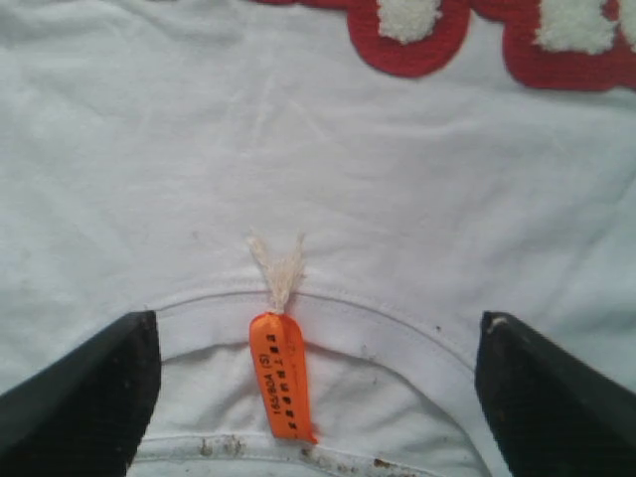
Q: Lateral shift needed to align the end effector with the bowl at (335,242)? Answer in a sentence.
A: The camera can't see the bowl from here.
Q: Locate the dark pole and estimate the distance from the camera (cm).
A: I don't see a dark pole.
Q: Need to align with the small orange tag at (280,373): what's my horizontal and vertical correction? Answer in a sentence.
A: To point right at the small orange tag at (280,373), I need to shift 1.4 centimeters to the left and 3.7 centimeters down.
